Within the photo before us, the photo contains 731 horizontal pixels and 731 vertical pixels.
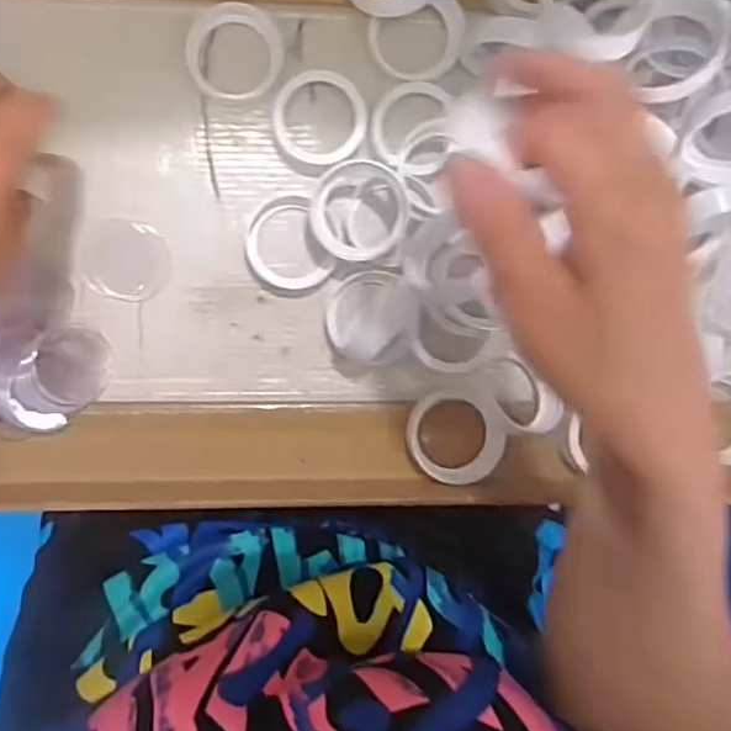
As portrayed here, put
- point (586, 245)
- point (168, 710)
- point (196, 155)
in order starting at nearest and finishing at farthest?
1. point (586, 245)
2. point (168, 710)
3. point (196, 155)

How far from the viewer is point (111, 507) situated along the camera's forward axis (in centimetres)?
40.4

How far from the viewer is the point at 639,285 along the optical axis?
21.7cm

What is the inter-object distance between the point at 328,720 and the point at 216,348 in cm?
20.7

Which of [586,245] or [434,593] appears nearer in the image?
[586,245]

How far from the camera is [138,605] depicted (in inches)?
14.92

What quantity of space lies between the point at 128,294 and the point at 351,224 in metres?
0.14

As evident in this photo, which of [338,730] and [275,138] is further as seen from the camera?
[275,138]

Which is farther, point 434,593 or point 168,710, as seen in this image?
point 434,593

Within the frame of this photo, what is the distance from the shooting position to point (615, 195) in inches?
8.32

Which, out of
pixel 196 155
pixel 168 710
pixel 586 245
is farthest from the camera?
pixel 196 155

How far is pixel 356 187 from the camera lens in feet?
1.29

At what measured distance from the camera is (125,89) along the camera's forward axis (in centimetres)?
37.8

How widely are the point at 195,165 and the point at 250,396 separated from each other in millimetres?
139

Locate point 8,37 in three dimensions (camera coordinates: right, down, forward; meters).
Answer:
(-0.201, -0.184, 0.354)

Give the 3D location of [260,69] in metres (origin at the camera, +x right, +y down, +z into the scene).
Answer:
(-0.062, -0.172, 0.385)

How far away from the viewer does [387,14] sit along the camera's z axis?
0.38 m

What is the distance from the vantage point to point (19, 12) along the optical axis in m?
0.35

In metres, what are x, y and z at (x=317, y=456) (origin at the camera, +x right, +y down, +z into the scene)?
(-0.031, 0.055, 0.422)

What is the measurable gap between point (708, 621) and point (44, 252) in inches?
14.15

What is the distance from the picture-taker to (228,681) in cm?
26.4

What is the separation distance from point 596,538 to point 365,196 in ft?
0.71

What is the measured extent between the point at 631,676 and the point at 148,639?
227 millimetres
